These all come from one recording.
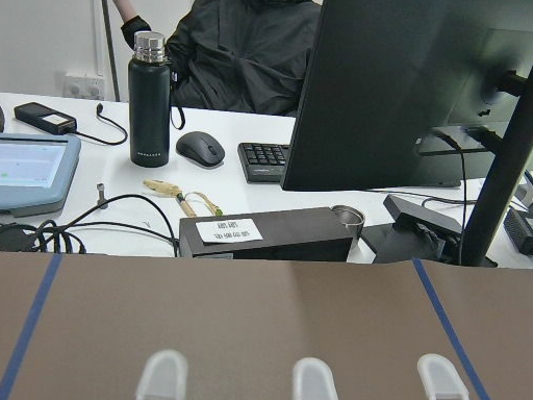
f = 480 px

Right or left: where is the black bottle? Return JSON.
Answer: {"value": "left"}
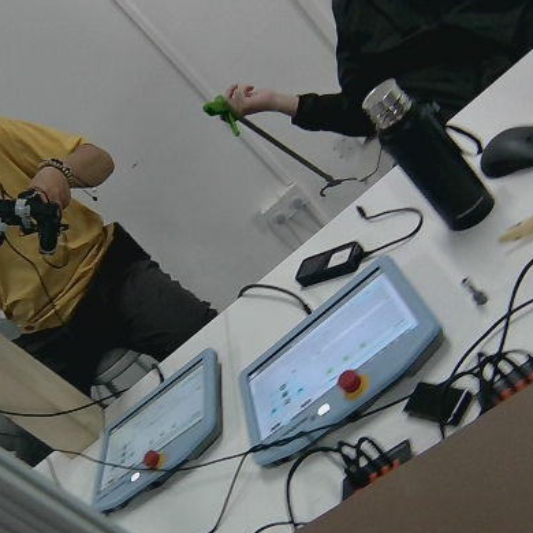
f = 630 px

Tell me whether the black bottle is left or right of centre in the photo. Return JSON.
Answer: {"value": "right"}
